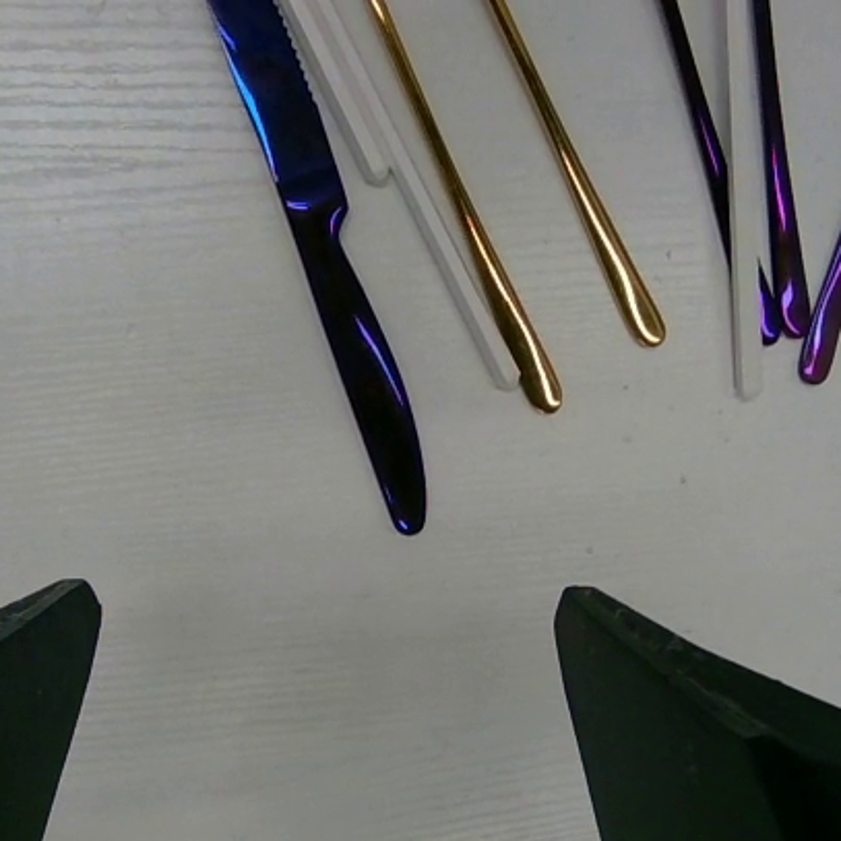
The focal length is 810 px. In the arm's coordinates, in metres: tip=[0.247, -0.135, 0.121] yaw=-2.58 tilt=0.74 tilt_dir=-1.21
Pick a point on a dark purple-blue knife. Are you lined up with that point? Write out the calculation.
Dark purple-blue knife: at (261, 52)
Going straight down, the gripper lands at: (277, 508)
Error right in the image ≈ -0.004 m
Error up in the image ≈ 0.133 m
Image right, in the arm's axes = (cos(yaw), sin(yaw)) = (cos(-2.58), sin(-2.58)) = (-0.846, -0.533)
Image up, in the arm's axes = (-sin(yaw), cos(yaw)) = (0.533, -0.846)
Move = error right × image right + error up × image up = -0.004 × (-0.846, -0.533) + 0.133 × (0.533, -0.846) = (0.074, -0.110) m
New position = tip + move = (0.247, -0.135) + (0.074, -0.110) = (0.321, -0.245) m
Length of the move = √(0.074² + (-0.110)²) = 0.133 m
Lined up (within 0.02 m)? 0.133 ≥ 0.02, so no
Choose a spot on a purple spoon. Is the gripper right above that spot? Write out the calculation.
Purple spoon: at (825, 329)
Going straight down, the gripper lands at: (277, 508)
Error right in the image ≈ 0.183 m
Error up in the image ≈ 0.058 m
Image right, in the arm's axes = (cos(yaw), sin(yaw)) = (cos(-2.58), sin(-2.58)) = (-0.846, -0.533)
Image up, in the arm's axes = (-sin(yaw), cos(yaw)) = (0.533, -0.846)
Move = error right × image right + error up × image up = 0.183 × (-0.846, -0.533) + 0.058 × (0.533, -0.846) = (-0.124, -0.147) m
New position = tip + move = (0.247, -0.135) + (-0.124, -0.147) = (0.123, -0.282) m
Length of the move = √((-0.124)² + (-0.147)²) = 0.192 m
Lined up (within 0.02 m)? 0.192 ≥ 0.02, so no
